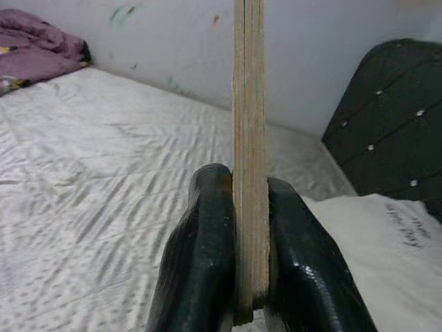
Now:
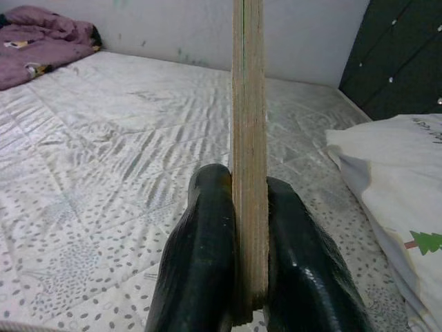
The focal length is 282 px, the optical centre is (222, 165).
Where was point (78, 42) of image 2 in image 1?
[65, 55]
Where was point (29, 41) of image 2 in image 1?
[11, 48]
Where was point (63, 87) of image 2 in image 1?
[36, 108]
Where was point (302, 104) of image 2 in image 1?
[284, 155]
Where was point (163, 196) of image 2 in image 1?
[118, 269]
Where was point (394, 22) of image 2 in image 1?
[379, 92]
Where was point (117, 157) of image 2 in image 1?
[76, 209]
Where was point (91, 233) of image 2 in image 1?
[22, 319]
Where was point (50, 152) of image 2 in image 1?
[1, 196]
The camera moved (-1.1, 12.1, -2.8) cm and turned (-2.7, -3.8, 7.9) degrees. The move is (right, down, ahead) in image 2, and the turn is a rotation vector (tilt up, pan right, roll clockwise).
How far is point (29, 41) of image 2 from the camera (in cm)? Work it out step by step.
Match in image 1: (11, 48)
Lens distortion: small
With the camera's turn undone = (11, 48) rotated by (2.7, 3.8, -7.9) degrees = (21, 66)
Disparity in y = 66 − 41 = 25 px
Pixels from centre = 66 − 165 = -99 px
Depth = (focal length × move down − pixels from centre × move ahead) / disparity = (282 × 12.1 − (-99) × (-2.8)) / 25 = (3412.2 − 277.2) / 25 = 3135 / 25 = 125.4 cm
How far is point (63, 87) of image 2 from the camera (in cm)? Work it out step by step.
Match in image 1: (36, 108)
Lens distortion: small
With the camera's turn undone = (36, 108) rotated by (2.7, 3.8, -7.9) degrees = (54, 121)
Disparity in y = 121 − 87 = 34 px
Pixels from centre = 121 − 165 = -44 px
Depth = (focal length × move down − pixels from centre × move ahead) / disparity = (282 × 12.1 − (-44) × (-2.8)) / 34 = (3412.2 − 123.2) / 34 = 3289 / 34 = 96.7 cm
